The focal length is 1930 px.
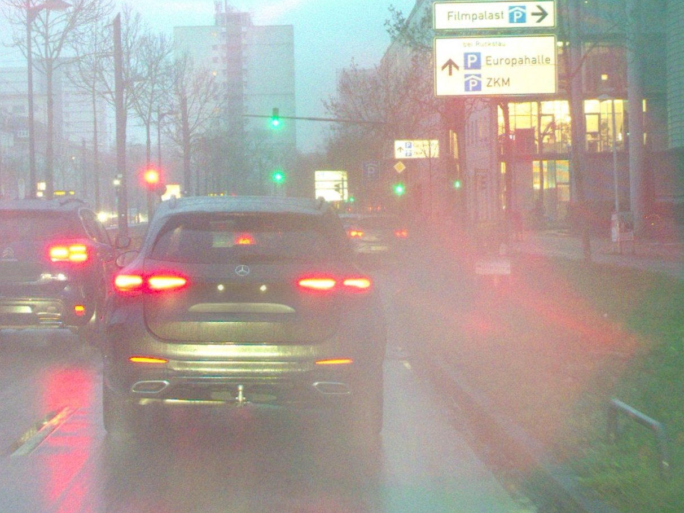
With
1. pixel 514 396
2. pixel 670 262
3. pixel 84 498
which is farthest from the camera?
pixel 670 262

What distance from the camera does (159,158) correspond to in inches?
466

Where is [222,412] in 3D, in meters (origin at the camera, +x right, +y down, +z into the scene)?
(-0.73, 0.95, 11.83)

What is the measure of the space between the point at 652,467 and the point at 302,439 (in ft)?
8.13

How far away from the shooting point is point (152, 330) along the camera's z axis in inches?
465

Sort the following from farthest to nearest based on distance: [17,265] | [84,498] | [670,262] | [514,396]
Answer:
[670,262] > [17,265] > [514,396] > [84,498]

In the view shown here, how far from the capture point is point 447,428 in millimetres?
11839

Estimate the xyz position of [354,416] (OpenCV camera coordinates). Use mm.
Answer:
(74, 969, 11842)

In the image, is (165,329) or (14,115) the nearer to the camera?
(165,329)

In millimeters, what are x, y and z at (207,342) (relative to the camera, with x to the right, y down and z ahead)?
(-823, 522, 11801)

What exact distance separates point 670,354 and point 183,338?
666cm

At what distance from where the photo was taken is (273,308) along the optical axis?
38.9ft

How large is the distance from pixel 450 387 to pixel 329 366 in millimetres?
741

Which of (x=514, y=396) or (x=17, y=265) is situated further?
(x=17, y=265)

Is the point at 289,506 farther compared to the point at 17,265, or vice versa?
the point at 17,265

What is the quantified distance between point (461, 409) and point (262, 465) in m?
1.26

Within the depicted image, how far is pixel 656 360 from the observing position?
55.1ft

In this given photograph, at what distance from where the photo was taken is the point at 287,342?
11.8 m

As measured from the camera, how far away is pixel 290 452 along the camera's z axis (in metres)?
11.8

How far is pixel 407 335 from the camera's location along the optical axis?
1184 centimetres

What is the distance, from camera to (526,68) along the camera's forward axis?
31.2 meters

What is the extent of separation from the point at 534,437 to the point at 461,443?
1.54ft

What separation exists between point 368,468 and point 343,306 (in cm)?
99
